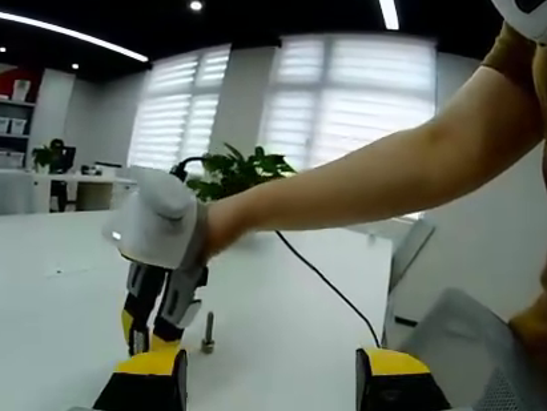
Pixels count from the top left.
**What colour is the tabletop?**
The tabletop is white.

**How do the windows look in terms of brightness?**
They look very bright, with daylight coming through the blinds.

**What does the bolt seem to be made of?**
It seems to be made of metal.

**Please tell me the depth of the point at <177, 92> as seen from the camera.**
In camera coordinates, the point at <177, 92> has a depth of 358.1 centimetres.

